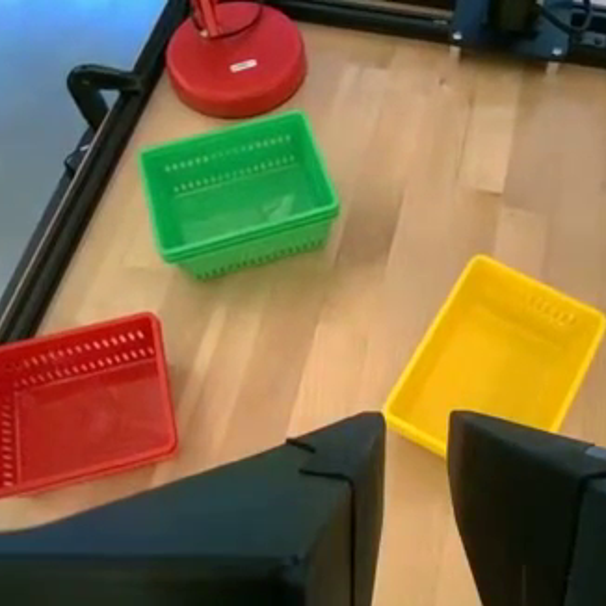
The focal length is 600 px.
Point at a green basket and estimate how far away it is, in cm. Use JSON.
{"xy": [242, 201], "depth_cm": 58.3}
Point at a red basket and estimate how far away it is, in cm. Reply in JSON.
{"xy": [65, 417], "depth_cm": 49.9}
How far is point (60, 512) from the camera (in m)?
0.468
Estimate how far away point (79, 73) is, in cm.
62.3
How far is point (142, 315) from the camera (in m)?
0.474
